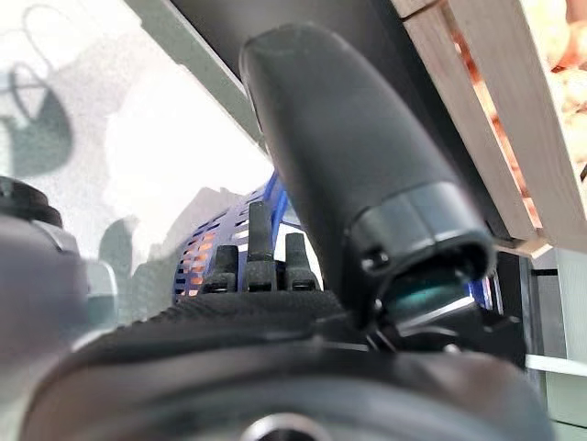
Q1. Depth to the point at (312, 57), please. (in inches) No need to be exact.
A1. Along the camera's viewing axis, the point at (312, 57) is 3 in out.

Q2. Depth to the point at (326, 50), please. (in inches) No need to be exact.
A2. Along the camera's viewing axis, the point at (326, 50) is 3 in out.

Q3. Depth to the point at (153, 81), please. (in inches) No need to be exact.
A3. Along the camera's viewing axis, the point at (153, 81) is 19 in out.

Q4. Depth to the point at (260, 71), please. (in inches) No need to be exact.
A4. Along the camera's viewing axis, the point at (260, 71) is 3 in out.

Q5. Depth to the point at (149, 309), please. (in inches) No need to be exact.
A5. Along the camera's viewing axis, the point at (149, 309) is 17 in out.

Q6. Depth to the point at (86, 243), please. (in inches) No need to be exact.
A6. Along the camera's viewing axis, the point at (86, 243) is 16 in out.

